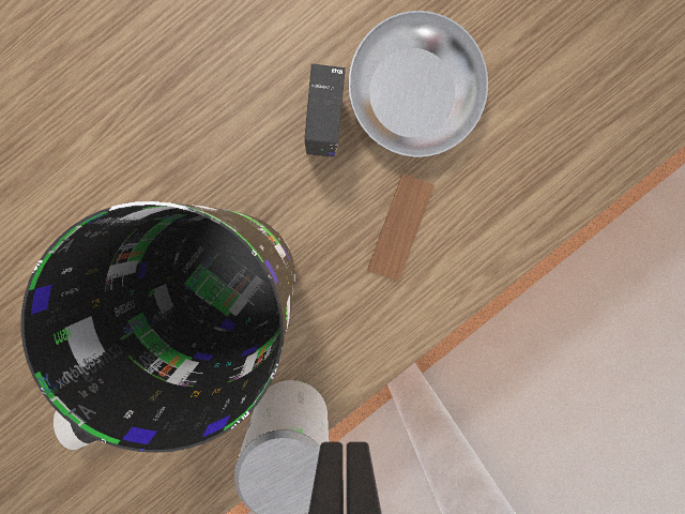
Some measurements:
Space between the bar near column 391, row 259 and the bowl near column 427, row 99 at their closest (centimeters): 2
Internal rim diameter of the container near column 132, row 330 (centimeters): 12
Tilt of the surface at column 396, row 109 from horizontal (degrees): 0
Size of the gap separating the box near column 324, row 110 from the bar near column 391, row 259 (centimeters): 7
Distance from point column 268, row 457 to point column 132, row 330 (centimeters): 14
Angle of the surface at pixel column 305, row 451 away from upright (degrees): 88
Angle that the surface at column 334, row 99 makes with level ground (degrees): 0
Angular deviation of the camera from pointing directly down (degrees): 6
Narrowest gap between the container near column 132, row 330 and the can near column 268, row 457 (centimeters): 6
